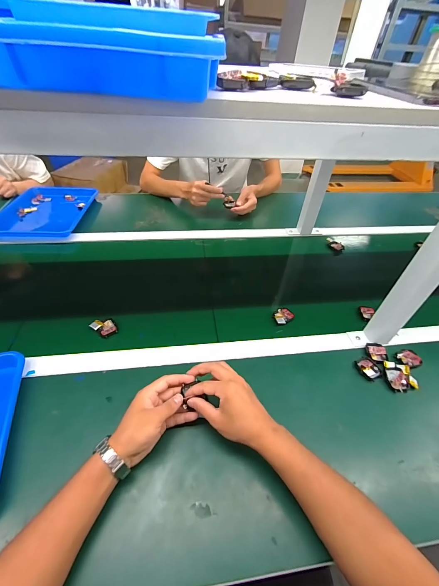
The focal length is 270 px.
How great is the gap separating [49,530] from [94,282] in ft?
3.60

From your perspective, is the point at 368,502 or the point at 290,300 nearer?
the point at 368,502

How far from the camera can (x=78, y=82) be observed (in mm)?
233

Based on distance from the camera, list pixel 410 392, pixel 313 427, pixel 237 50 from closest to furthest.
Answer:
pixel 313 427 → pixel 410 392 → pixel 237 50

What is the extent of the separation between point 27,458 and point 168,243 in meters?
0.97

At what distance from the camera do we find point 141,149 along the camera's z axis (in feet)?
0.94

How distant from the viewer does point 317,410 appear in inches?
18.03

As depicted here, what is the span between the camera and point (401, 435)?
1.421ft

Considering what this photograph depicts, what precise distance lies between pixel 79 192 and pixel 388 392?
42.20 inches

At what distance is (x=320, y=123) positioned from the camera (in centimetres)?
30.0

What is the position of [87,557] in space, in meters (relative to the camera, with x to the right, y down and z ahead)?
(-0.155, 0.312, 0.313)

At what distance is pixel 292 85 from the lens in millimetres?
333

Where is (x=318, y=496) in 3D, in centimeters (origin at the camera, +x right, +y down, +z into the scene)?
(11.9, 24.4, 32.0)

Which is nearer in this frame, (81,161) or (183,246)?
(183,246)

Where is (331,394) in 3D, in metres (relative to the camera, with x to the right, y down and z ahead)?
(0.201, 0.182, 0.476)

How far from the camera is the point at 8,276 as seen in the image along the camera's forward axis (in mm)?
1062

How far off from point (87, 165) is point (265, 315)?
7.689ft

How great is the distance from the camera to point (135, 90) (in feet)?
0.76

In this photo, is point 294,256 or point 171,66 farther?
point 294,256

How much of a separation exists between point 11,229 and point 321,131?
2.889ft

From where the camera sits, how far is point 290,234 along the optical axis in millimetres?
851

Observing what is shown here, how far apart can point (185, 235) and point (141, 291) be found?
1.917 feet

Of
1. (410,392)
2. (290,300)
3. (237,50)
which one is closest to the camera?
(410,392)
